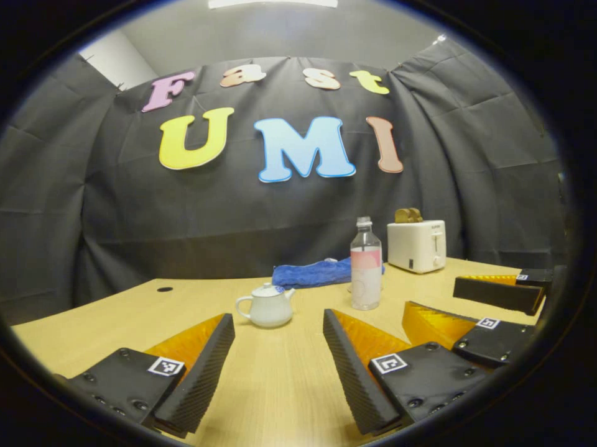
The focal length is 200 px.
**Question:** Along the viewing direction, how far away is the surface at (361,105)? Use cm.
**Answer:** Its depth is about 80.9 centimeters.

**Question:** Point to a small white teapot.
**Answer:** (268,307)

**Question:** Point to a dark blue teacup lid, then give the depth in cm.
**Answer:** There isn't a dark blue teacup lid in this view.

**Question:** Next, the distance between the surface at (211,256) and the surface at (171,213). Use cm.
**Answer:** My estimate is 24.9 centimeters.

